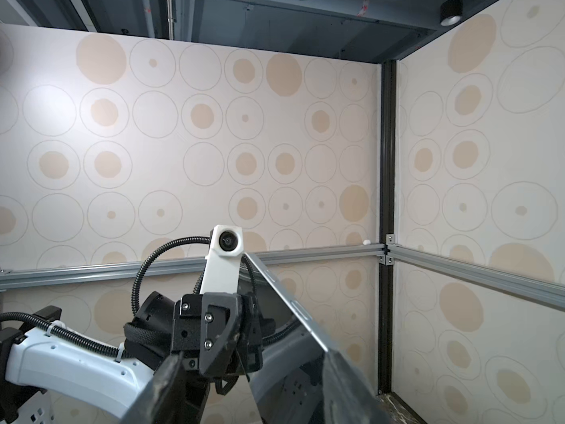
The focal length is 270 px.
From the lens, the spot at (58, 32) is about 54.4 cm away.
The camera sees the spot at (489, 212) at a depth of 61.8 cm.
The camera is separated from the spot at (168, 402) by 7.4 cm.
